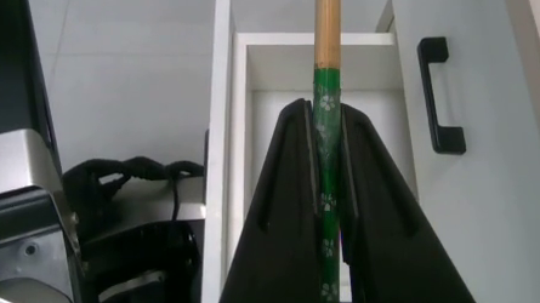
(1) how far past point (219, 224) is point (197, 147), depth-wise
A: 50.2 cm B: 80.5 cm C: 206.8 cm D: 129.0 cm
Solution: A
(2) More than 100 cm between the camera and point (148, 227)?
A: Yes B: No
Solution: B
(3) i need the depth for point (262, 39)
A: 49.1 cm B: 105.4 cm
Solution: A
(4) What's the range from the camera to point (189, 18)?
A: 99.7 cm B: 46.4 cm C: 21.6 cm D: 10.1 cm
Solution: A
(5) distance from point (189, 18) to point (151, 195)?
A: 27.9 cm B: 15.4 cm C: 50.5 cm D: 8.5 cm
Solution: C
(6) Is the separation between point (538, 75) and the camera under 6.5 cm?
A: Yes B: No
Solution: B
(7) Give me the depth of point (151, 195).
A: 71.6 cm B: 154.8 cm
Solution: A
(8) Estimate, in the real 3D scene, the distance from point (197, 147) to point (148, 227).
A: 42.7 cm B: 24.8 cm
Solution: B
